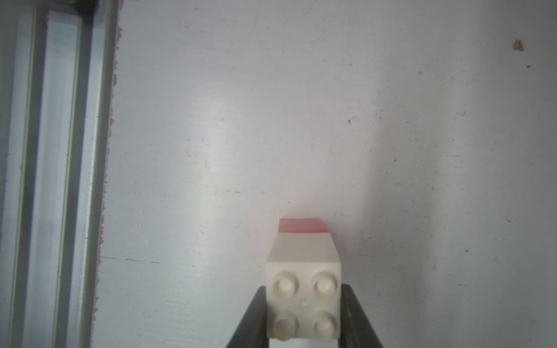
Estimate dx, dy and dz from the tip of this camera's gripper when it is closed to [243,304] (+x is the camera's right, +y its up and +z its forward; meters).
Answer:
(-0.036, -0.042, 0.059)

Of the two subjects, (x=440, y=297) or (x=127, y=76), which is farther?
(x=440, y=297)

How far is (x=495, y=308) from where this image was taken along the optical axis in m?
0.168

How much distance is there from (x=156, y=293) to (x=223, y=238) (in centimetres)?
6.4

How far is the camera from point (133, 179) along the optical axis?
0.146 meters

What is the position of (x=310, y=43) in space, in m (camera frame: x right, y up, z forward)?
(0.021, 0.097, 0.151)

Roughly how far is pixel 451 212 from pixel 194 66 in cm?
23.2

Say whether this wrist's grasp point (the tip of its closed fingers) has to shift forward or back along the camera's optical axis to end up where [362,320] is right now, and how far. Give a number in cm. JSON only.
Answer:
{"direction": "back", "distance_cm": 2.4}

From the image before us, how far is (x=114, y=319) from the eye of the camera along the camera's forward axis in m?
0.147

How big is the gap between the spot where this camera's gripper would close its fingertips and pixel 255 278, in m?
0.069

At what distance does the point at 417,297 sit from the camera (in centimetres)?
16.3

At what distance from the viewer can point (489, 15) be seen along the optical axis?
158 mm

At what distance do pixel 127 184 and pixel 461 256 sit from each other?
0.900 ft

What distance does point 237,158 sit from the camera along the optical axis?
14.9 cm

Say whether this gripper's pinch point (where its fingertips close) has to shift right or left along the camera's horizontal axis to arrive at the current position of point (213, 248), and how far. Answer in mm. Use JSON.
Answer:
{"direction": "left", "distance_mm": 59}

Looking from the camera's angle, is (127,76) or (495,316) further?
(495,316)

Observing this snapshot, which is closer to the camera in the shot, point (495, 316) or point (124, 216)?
point (124, 216)

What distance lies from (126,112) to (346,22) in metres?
0.179

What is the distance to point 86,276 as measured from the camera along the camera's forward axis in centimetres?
14.5

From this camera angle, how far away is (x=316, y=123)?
153 mm

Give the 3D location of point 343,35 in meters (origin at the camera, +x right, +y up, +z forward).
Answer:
(0.047, 0.104, 0.153)

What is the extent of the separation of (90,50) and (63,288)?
0.542 feet

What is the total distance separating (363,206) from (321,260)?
0.289ft

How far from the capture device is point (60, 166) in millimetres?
142

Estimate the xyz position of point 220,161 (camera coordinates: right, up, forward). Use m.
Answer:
(-0.048, 0.012, 0.149)
